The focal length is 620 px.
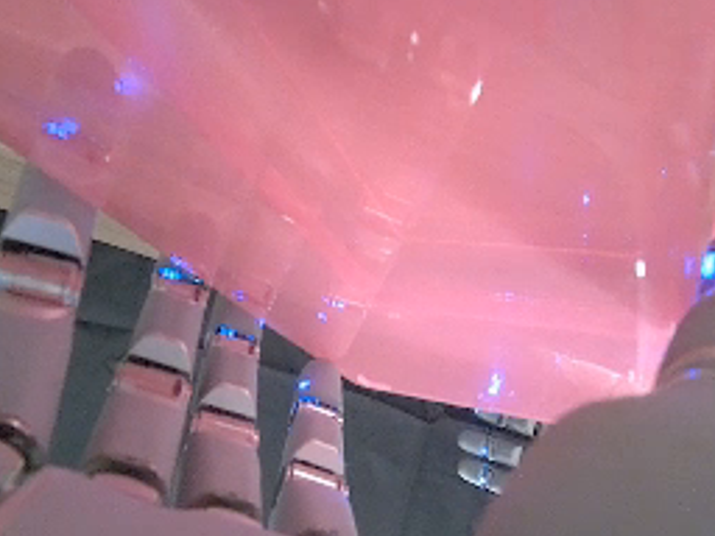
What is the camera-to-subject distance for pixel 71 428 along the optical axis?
675 mm

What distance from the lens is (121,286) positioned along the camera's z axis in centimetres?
70.7

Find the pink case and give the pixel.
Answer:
(358, 71)

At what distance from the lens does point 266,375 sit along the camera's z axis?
77.8 centimetres

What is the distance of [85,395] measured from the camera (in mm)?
682

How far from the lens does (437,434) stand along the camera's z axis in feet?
2.817
